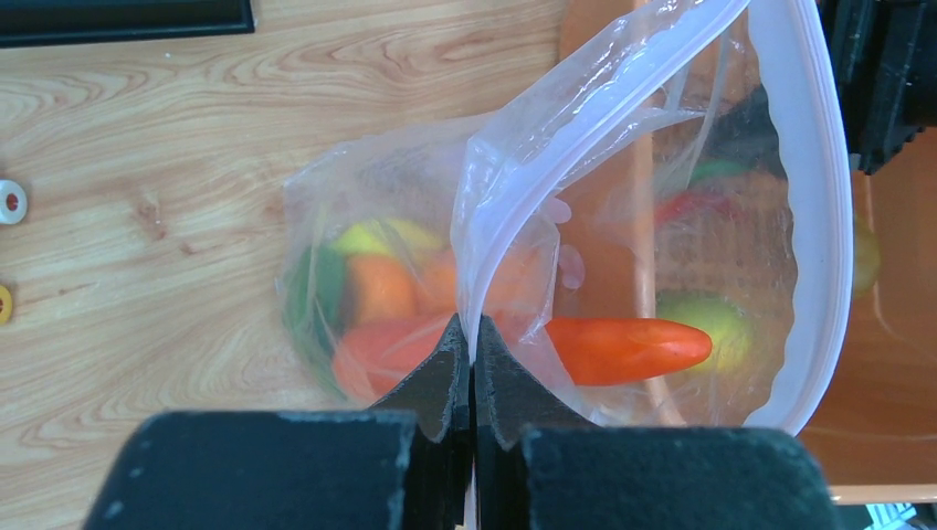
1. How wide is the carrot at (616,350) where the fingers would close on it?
Measured across, the carrot at (616,350) comes to 21 millimeters.
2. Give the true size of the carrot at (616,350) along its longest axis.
The span of the carrot at (616,350) along its longest direction is 49 millimeters.
